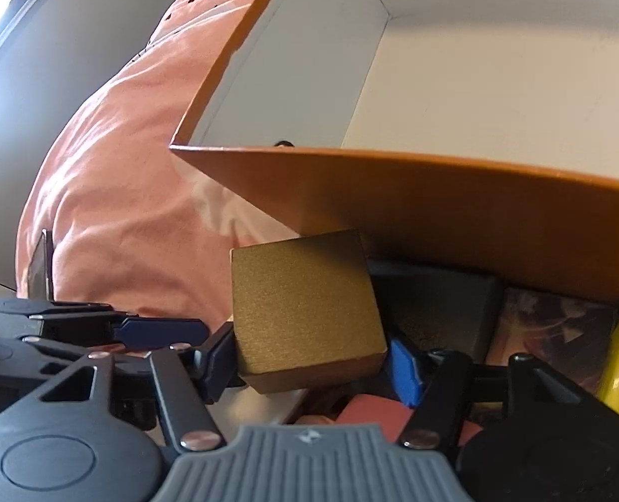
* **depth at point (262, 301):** 13.7 cm
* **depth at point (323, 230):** 19.4 cm
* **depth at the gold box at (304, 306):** 13.5 cm
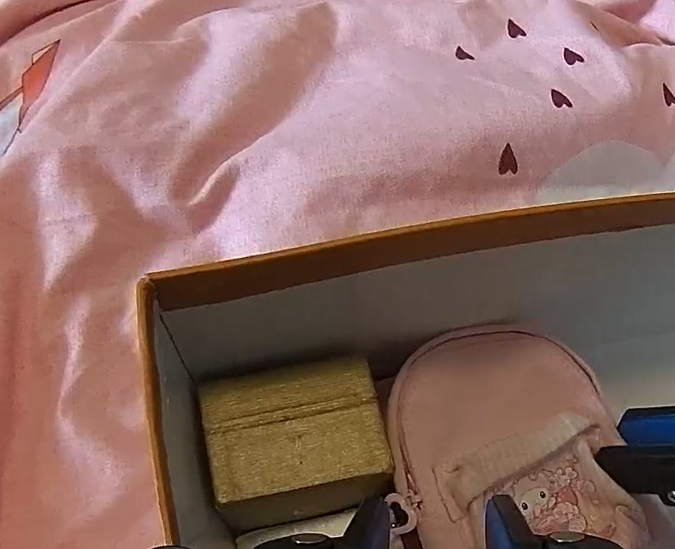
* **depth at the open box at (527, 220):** 17.2 cm
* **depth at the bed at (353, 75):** 32.0 cm
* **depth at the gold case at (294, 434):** 19.4 cm
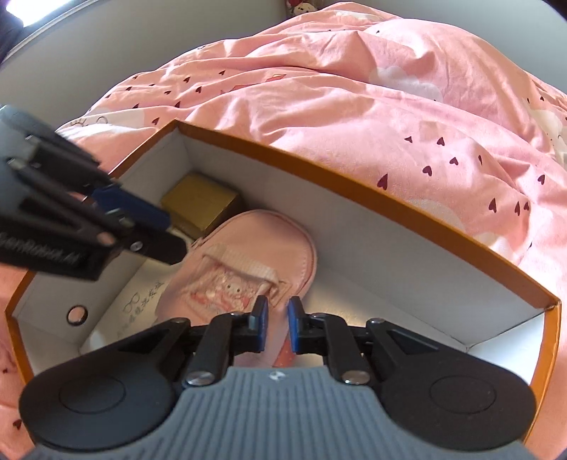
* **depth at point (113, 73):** 92.1 cm
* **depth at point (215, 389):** 5.0 cm
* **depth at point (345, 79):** 37.3 cm
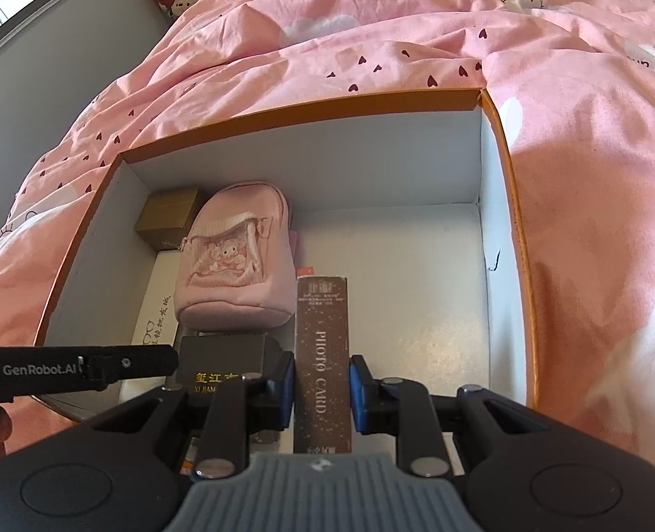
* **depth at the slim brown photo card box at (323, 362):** 12.8 cm
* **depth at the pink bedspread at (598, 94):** 18.3 cm
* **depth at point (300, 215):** 32.1 cm
